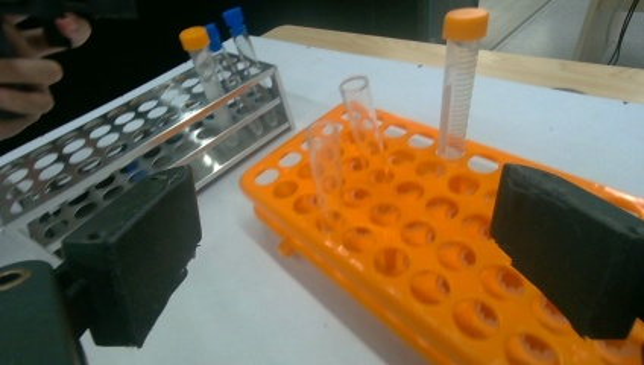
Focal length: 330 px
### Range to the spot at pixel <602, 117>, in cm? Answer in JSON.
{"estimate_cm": 27.8}

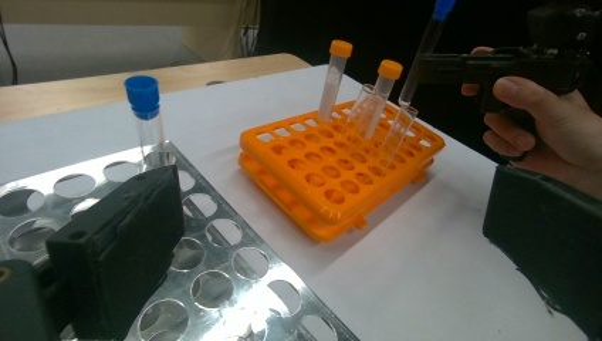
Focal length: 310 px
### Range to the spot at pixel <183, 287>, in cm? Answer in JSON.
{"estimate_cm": 13.9}

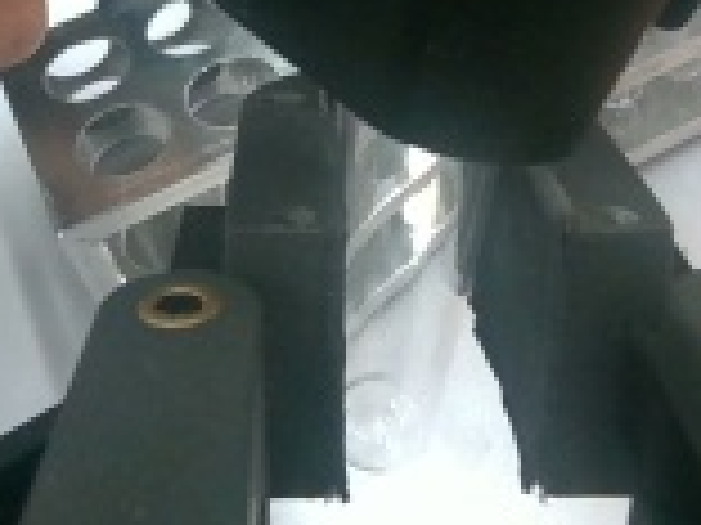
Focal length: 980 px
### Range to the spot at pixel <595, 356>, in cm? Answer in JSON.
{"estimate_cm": 8.1}

